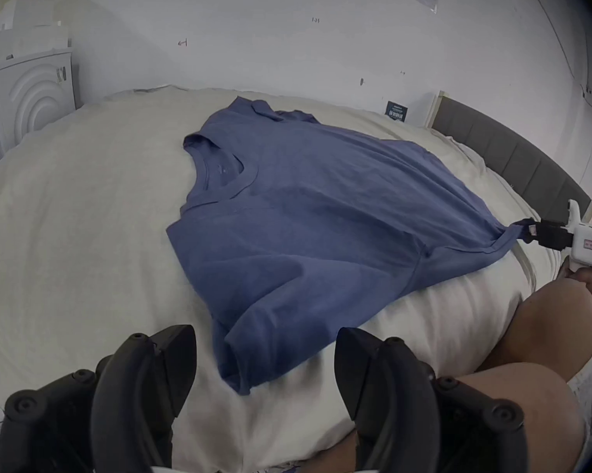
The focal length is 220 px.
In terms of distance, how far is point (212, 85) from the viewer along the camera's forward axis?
35.18 inches

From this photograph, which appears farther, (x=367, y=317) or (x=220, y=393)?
(x=367, y=317)

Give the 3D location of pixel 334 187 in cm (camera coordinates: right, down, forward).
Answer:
(5.0, -6.2, 27.7)

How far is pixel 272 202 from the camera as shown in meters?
0.223

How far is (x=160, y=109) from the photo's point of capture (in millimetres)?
454

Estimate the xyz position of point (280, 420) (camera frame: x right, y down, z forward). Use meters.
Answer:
(-0.005, 0.110, 0.101)

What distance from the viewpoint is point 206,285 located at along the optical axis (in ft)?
0.474

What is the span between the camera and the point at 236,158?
276 mm

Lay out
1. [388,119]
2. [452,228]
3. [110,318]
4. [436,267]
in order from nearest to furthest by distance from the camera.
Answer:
[110,318] → [436,267] → [452,228] → [388,119]

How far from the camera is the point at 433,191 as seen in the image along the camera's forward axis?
0.357 meters

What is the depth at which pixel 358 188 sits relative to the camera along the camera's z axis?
28.9cm

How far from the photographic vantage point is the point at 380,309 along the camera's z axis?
17.5 cm

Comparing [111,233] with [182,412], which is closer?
[182,412]

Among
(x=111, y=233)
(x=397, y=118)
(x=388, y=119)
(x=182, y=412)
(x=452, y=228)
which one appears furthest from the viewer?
(x=397, y=118)

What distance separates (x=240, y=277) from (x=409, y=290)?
0.161m

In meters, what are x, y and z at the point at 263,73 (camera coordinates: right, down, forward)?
(-0.140, -0.836, 0.917)

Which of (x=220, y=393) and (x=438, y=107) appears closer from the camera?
(x=220, y=393)

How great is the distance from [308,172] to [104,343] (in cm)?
28.9

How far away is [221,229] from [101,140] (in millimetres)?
372

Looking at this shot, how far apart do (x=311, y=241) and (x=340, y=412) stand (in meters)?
0.147

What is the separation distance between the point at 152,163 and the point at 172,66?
98.8 cm

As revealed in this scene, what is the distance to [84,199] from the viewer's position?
17.6cm

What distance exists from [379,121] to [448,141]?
49.6 centimetres
